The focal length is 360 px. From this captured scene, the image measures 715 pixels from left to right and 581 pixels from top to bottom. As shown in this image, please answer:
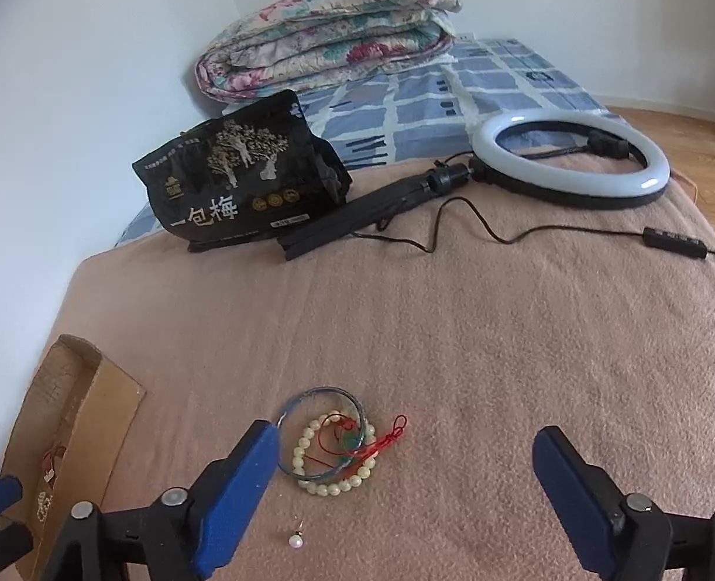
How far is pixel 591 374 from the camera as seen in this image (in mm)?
195

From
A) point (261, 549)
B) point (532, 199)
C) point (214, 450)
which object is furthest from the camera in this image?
point (532, 199)

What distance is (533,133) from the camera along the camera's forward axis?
1.445 ft

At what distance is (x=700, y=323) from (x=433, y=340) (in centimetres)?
22.0

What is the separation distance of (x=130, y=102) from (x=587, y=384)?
1038 mm

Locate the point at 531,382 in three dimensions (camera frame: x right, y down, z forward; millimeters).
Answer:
(112, 59, 207)

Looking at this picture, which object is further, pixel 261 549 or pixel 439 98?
pixel 439 98

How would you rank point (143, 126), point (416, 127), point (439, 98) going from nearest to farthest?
point (416, 127) < point (439, 98) < point (143, 126)

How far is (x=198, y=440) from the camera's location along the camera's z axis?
0.838 feet

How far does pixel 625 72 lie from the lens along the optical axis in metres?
0.996

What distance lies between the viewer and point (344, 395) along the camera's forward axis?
0.241 metres

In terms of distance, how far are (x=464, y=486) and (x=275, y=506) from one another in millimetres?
123

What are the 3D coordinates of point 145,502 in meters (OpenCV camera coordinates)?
(-0.187, 0.170, 0.227)

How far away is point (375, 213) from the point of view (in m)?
0.358

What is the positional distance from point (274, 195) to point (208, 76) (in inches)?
32.08

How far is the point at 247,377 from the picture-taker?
0.284 metres

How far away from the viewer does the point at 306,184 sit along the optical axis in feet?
1.127

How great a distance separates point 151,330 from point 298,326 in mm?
205

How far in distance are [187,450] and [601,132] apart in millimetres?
607

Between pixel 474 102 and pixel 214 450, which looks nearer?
pixel 214 450

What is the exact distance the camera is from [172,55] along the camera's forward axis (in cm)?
80.2

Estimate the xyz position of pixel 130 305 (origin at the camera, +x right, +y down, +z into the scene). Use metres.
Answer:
(-0.317, 0.012, 0.428)

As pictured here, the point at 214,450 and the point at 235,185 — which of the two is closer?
the point at 214,450
